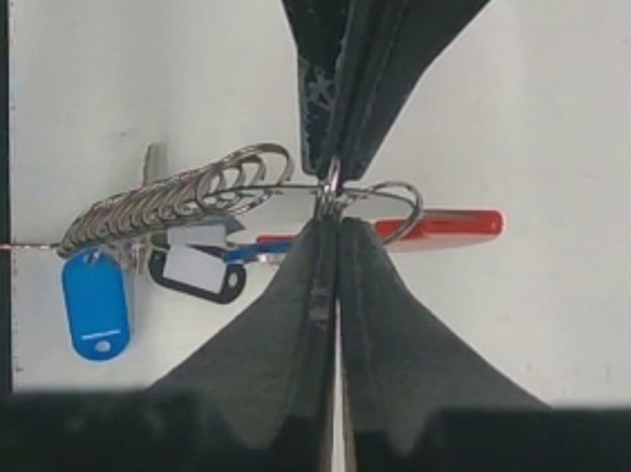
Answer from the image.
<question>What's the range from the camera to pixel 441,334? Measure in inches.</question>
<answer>About 4 inches.</answer>
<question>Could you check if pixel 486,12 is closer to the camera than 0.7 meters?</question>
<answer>yes</answer>
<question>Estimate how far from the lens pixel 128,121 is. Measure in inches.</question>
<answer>Looks like 14 inches.</answer>
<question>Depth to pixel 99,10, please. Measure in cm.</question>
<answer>Depth: 36 centimeters.</answer>
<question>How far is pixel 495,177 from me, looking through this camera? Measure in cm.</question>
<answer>Around 42 centimeters.</answer>
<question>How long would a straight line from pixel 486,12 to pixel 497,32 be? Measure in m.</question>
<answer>They're about 0.01 meters apart.</answer>
